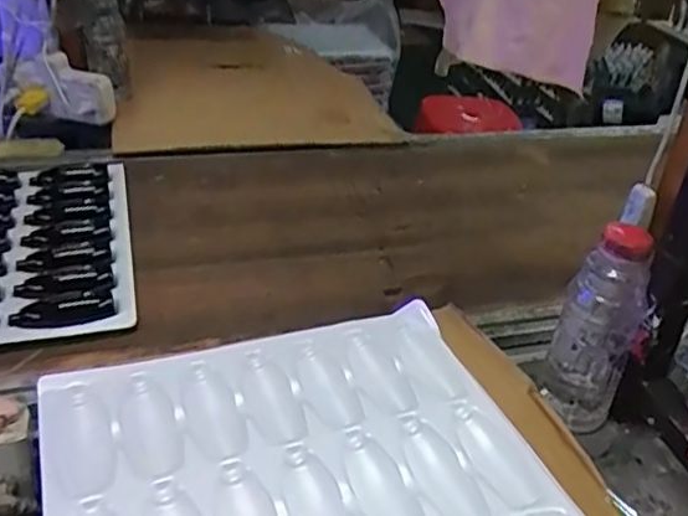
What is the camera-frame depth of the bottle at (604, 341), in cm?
60.9
